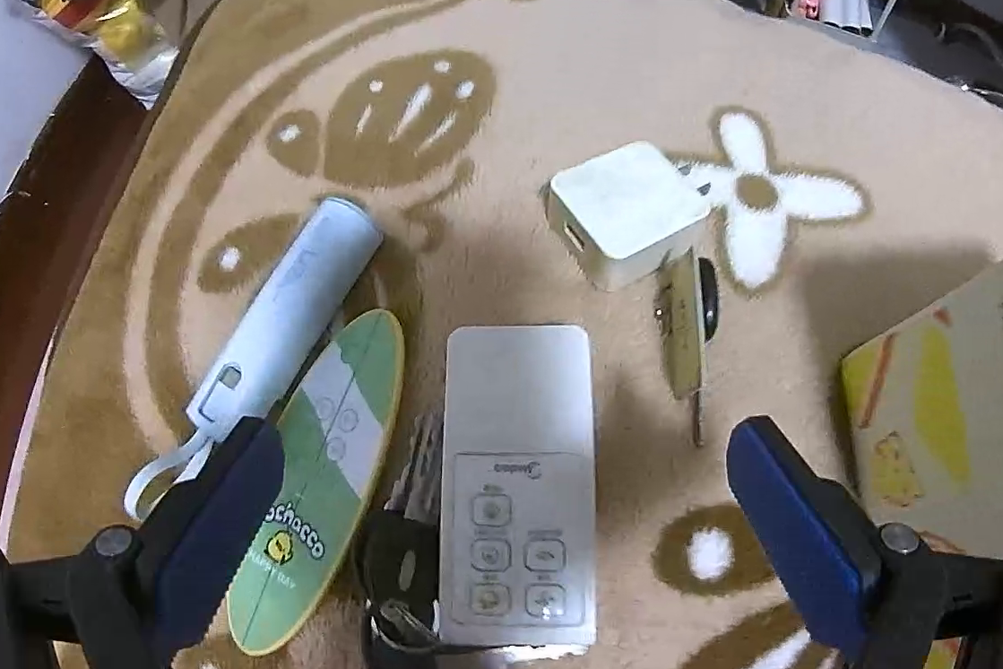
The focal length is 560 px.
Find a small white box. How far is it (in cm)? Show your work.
Pixel: (626, 212)
Edge pixels: (593, 159), (662, 262)
Apparent size = √((662 - 593)² + (262 - 159)²) = 124 px
Actual size ≈ 4.9 cm
Distance from the camera = focal length × actual size / apparent size = 560 × 4.9 / 124 = 22.1 cm
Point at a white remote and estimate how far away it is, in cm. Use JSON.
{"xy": [515, 511], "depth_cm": 16.2}
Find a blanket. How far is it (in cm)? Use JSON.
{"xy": [864, 187], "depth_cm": 23.4}
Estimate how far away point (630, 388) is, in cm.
19.4
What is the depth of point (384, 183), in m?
0.249
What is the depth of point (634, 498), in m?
0.176
